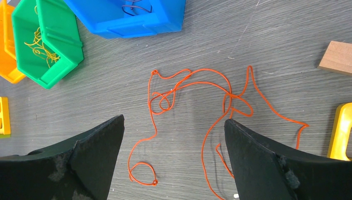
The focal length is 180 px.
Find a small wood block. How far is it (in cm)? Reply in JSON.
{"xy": [337, 57], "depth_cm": 16.6}
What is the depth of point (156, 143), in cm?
27.9
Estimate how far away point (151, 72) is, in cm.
27.5
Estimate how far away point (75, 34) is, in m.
0.389
